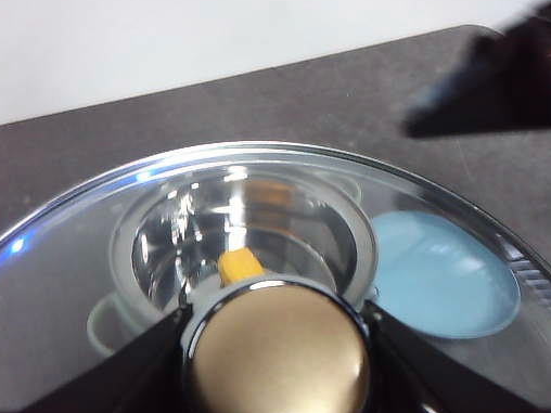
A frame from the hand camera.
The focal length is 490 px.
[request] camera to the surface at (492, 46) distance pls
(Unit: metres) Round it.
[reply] 0.27 m
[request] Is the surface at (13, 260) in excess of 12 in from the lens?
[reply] no
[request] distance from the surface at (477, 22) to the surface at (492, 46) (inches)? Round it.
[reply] 40 in
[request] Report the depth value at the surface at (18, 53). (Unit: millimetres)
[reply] 719 mm
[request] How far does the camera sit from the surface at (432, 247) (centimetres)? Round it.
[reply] 61 cm
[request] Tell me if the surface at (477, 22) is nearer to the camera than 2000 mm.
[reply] yes
